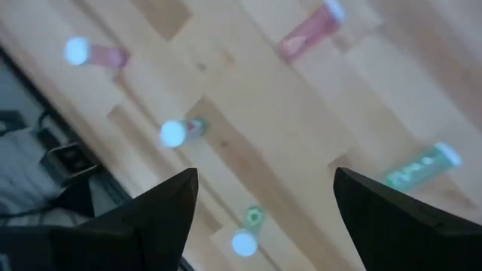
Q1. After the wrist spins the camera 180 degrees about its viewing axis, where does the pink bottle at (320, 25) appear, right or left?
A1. Left

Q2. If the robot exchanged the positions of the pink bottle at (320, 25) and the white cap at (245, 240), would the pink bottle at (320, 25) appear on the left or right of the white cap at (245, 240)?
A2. Left

